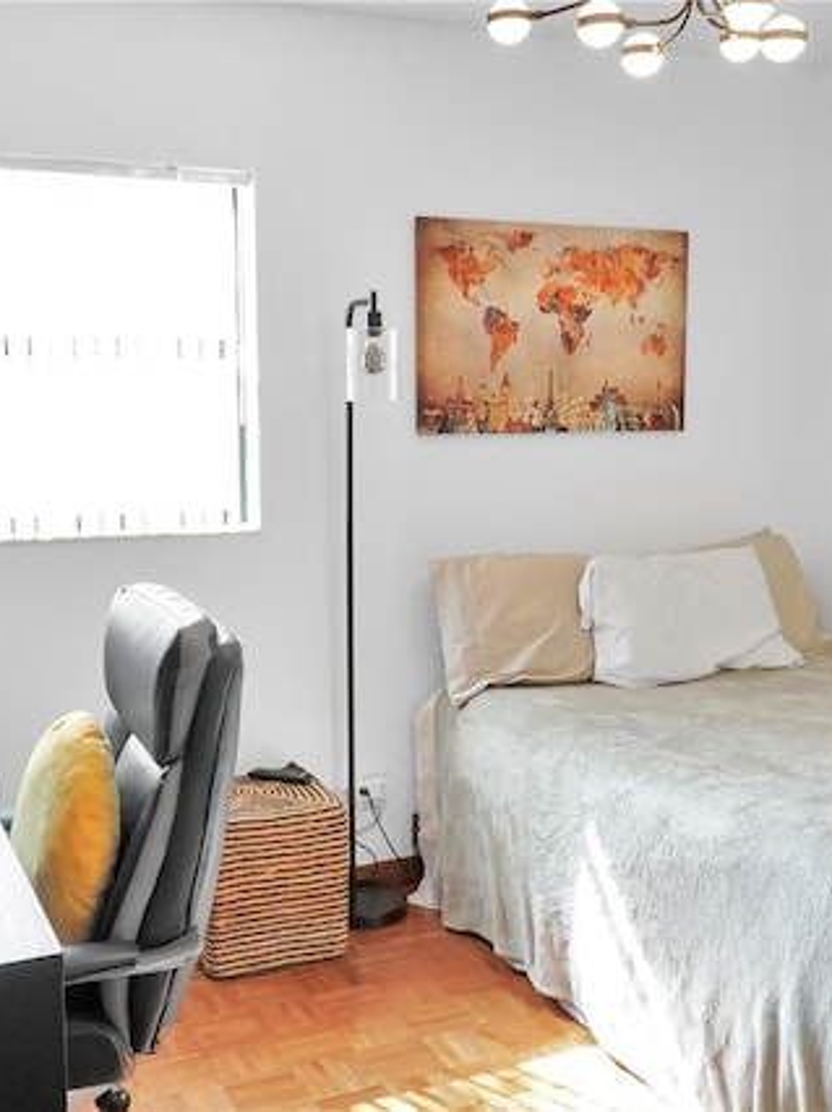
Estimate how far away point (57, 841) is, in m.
1.93
